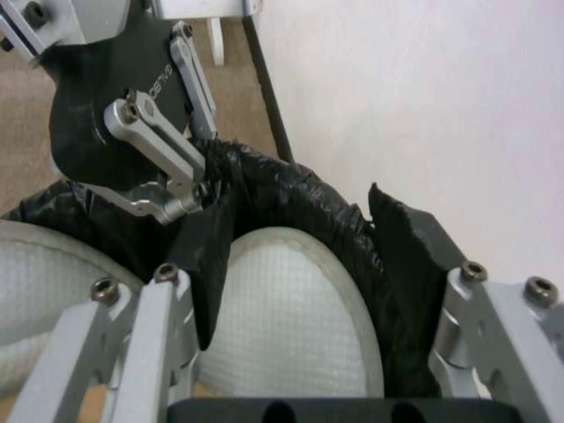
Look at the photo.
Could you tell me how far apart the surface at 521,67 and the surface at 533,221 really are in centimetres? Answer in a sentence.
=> I'd say 9.6 centimetres.
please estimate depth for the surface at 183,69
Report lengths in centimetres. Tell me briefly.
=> 15.8 centimetres.
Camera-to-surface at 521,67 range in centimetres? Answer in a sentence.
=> It's 23.2 centimetres away.
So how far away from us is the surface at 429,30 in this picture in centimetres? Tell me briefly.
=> About 30.9 centimetres.
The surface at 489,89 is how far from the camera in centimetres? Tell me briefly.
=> 25.8 centimetres.
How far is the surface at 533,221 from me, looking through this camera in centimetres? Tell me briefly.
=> Estimated at 23.6 centimetres.
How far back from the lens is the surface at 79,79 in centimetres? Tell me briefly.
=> Somewhere near 11.1 centimetres.
